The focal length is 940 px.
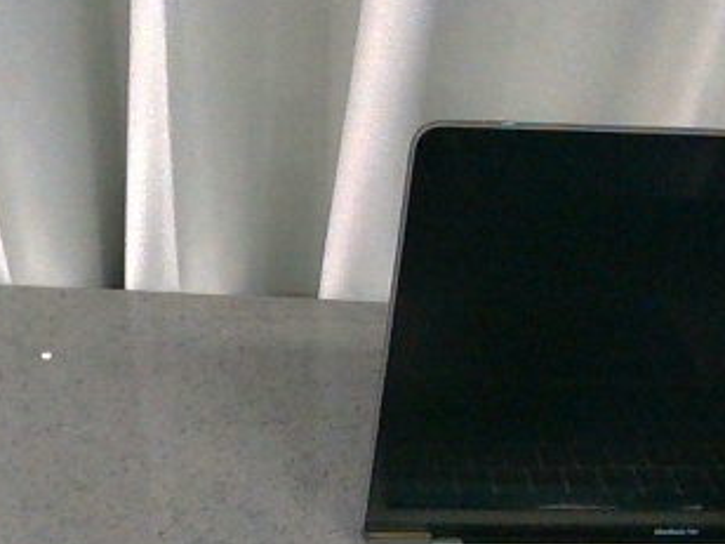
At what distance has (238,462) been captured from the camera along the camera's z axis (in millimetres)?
490

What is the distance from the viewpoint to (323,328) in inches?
24.14

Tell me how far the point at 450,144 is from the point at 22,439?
0.293 m

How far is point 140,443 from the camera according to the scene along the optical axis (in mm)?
495

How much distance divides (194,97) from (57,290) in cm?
17.3

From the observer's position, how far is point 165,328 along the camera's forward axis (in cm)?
59.6

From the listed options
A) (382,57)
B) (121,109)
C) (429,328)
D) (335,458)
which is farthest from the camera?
(121,109)

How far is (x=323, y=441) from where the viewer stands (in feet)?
1.683

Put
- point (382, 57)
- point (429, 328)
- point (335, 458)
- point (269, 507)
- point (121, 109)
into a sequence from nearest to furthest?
1. point (429, 328)
2. point (269, 507)
3. point (335, 458)
4. point (382, 57)
5. point (121, 109)

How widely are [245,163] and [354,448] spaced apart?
0.199 m

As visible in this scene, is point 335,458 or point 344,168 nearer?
point 335,458

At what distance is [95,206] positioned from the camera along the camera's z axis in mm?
620

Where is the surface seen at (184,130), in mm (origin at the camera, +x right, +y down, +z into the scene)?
(-107, -85, 562)

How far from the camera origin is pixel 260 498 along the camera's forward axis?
46.8cm

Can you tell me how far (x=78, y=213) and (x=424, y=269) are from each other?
32.9cm

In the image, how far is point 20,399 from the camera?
0.517 meters

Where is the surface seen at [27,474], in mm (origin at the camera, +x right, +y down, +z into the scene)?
(-172, 104, 463)

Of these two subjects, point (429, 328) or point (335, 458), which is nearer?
point (429, 328)

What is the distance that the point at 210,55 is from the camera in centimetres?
54.5

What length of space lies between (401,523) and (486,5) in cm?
31.5

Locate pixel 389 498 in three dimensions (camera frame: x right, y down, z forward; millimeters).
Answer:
(12, 103, 426)

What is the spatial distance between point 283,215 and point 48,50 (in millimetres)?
188

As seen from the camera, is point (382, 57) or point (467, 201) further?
point (382, 57)
